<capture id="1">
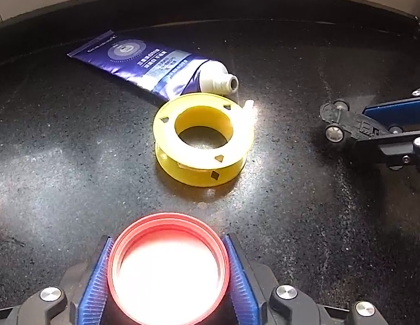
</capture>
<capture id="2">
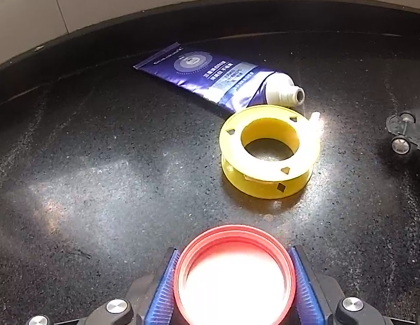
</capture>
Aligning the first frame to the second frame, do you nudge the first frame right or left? right
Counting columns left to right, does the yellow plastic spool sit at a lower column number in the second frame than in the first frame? no
